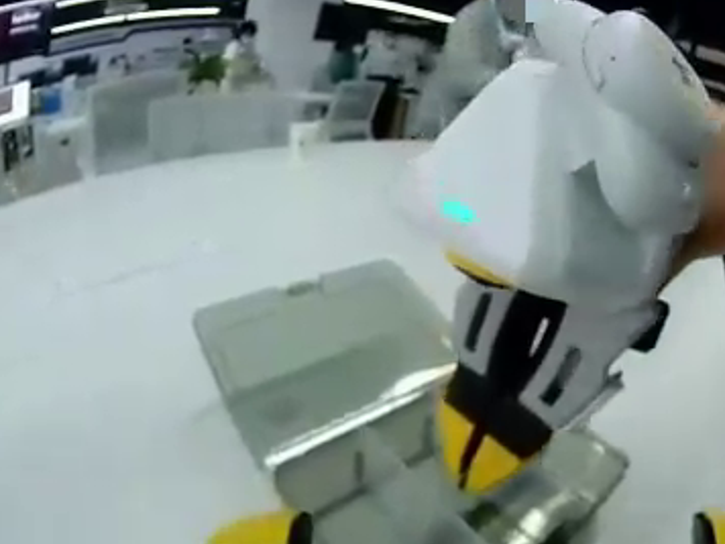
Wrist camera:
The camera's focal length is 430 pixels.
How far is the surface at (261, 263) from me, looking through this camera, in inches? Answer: 19.9 in
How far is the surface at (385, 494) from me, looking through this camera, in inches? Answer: 9.1 in
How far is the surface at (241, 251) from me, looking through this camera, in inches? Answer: 21.1 in
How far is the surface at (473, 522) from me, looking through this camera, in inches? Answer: 8.4 in
